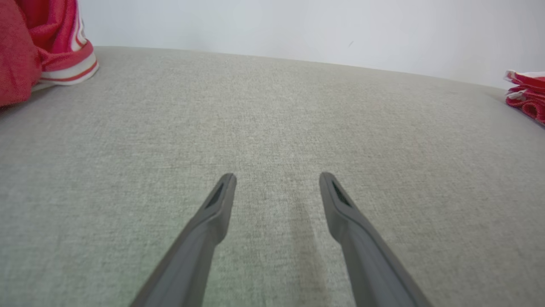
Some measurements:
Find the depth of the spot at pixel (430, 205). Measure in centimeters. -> 13.4
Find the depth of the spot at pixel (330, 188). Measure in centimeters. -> 8.9
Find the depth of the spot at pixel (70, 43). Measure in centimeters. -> 17.0
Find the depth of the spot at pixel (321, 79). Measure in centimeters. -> 25.3
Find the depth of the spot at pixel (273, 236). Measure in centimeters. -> 10.7
